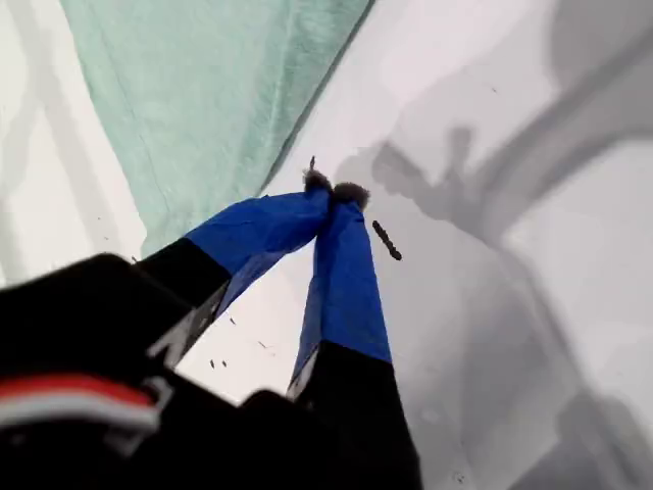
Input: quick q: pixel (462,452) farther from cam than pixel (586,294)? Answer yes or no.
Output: yes
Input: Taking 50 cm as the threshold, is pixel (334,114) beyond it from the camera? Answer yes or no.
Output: no
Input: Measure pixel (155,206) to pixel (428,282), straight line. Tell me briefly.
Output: Somewhere around 19.4 cm.
